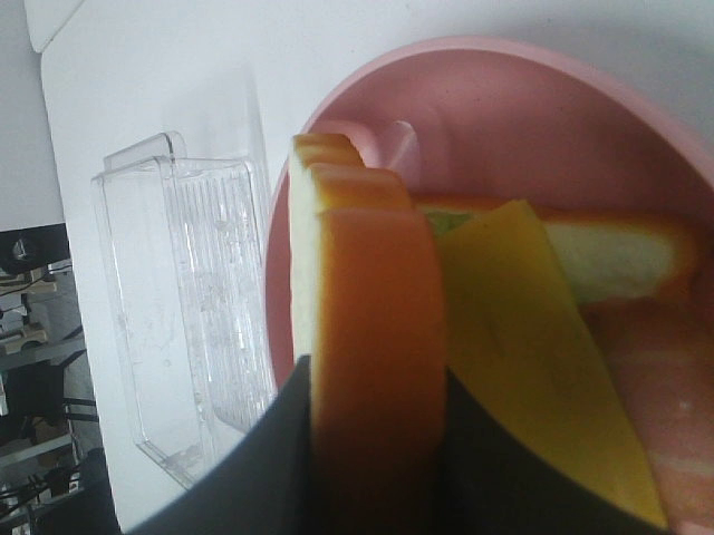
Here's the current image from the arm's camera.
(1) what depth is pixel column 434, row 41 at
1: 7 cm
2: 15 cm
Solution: 2
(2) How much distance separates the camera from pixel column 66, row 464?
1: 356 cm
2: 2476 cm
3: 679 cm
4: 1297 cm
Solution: 1
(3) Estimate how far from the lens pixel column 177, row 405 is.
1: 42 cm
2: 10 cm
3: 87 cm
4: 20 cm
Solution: 1
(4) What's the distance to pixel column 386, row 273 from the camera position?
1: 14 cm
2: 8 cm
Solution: 2
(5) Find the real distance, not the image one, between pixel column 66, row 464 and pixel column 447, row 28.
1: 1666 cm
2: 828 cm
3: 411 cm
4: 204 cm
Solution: 3
